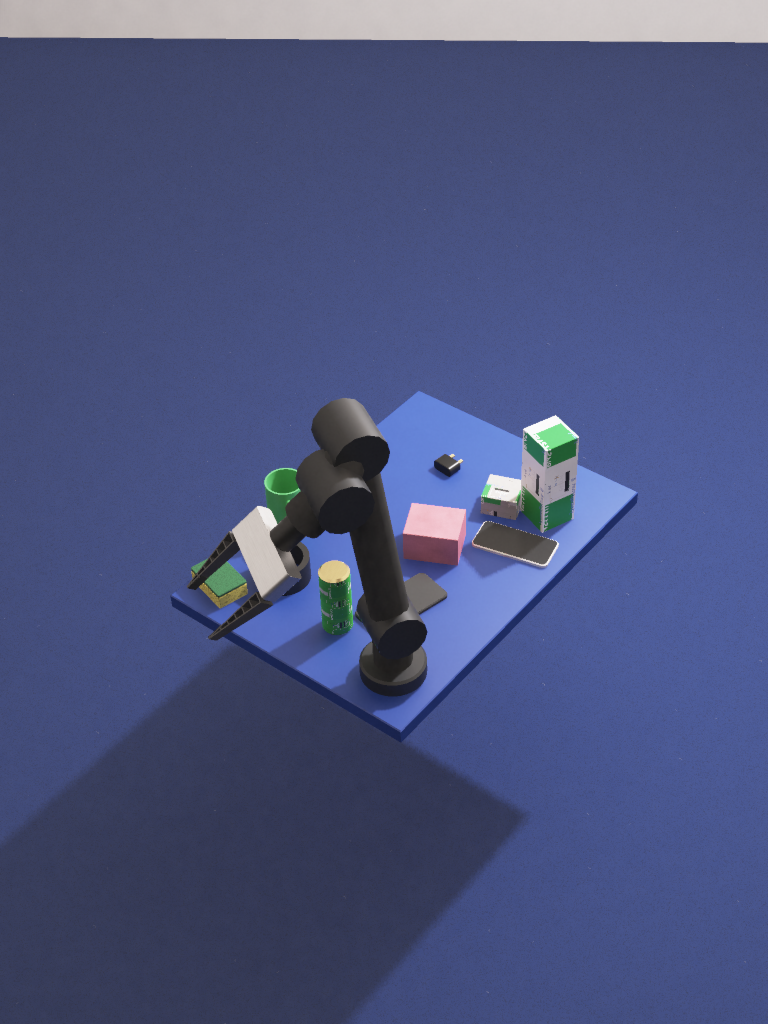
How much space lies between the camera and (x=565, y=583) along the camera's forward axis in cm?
377.8

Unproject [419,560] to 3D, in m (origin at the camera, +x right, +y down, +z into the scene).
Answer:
(0.063, 0.086, 2.906)

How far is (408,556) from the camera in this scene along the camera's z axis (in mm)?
2905

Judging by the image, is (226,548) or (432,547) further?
(432,547)

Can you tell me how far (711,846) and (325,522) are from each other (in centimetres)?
135.1

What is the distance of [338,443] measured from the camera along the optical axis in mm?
2296

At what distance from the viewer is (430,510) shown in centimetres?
291.1

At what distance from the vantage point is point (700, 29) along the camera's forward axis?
18.642 feet

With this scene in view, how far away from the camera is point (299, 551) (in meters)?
2.881

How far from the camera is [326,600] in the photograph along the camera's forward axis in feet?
8.935

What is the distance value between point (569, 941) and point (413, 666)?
29.61 inches

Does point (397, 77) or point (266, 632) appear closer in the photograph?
point (266, 632)

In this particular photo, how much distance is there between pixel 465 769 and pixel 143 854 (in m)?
0.679

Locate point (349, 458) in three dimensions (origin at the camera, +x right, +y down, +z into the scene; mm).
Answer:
(-49, -76, 2303)

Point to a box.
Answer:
(434, 534)

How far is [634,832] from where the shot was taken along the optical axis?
3.259 m

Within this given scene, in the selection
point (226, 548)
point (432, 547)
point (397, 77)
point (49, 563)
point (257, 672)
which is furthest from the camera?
point (397, 77)

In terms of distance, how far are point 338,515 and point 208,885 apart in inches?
46.89
